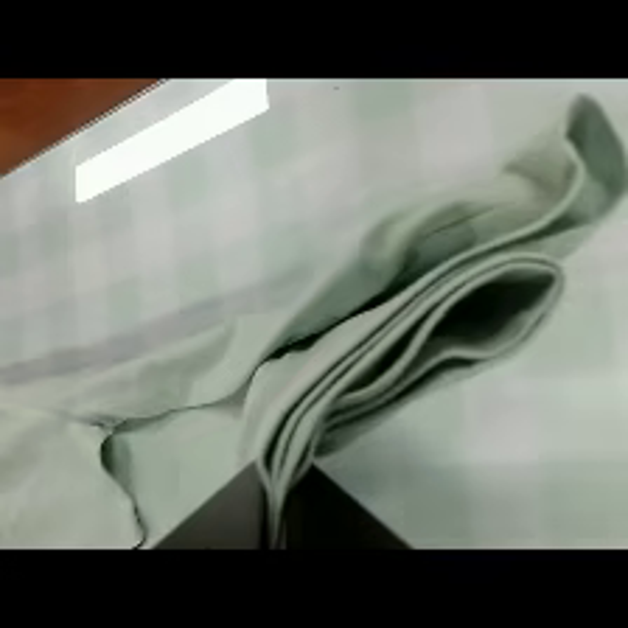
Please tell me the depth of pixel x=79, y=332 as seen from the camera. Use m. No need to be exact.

0.51 meters, roughly.

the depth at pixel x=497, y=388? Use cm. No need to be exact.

It's about 31 centimeters away.

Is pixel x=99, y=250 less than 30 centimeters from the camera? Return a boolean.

False

